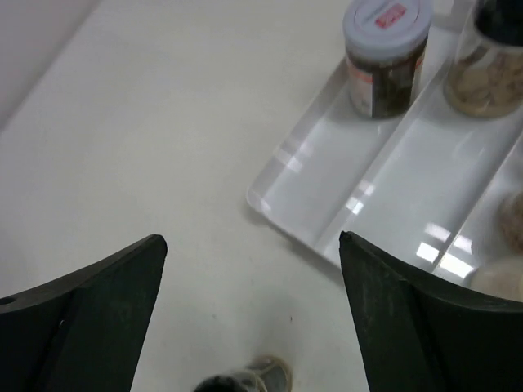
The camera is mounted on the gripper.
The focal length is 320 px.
Query: For alignment with the white-capped jar seen at (386, 32), would you move the gripper left or right?
Result: Compared with the jaws, the white-capped jar seen at (386, 32) is off to the right.
Query: How much reach is still needed along the approach axis to get level with the white-capped jar seen at (386, 32)? Give it in cm.
Result: The gripper's remaining advance to be level with the white-capped jar seen at (386, 32) is 15.4 cm.
